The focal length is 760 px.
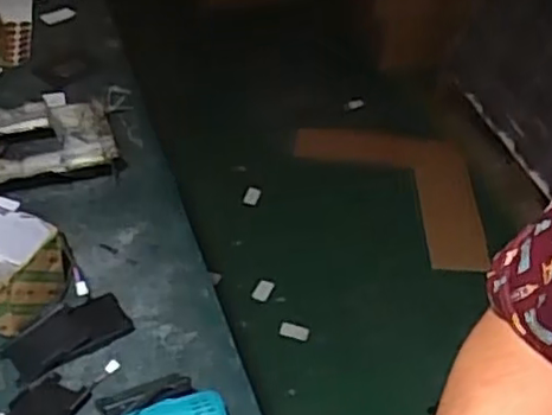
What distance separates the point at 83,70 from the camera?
1308mm

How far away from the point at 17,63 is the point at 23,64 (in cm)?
2.0

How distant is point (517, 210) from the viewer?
2.440m

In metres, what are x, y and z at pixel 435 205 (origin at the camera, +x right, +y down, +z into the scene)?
(0.510, -0.006, 2.445)

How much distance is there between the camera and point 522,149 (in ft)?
7.296

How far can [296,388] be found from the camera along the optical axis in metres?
1.750

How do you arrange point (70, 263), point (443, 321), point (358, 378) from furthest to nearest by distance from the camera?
point (443, 321) → point (358, 378) → point (70, 263)

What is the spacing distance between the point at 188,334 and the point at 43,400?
18.4 centimetres

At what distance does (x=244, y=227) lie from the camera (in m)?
2.093

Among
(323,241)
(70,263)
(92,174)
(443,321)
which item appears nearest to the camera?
(70,263)

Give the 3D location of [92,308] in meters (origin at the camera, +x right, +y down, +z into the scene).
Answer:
(-0.222, 0.123, 0.916)

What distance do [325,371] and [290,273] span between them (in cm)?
30.5

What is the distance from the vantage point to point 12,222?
92.3 centimetres

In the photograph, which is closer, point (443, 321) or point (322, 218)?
point (443, 321)

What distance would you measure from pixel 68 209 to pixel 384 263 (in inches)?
49.52

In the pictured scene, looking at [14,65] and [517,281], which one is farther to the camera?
[14,65]

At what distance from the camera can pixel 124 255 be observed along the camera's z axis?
3.307 ft

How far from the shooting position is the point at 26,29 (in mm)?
1346

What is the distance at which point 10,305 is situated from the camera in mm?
857

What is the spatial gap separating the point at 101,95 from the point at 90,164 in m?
0.243

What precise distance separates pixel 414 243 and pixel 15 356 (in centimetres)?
154.0

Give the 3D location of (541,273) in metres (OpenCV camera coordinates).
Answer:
(0.143, 0.035, 0.411)
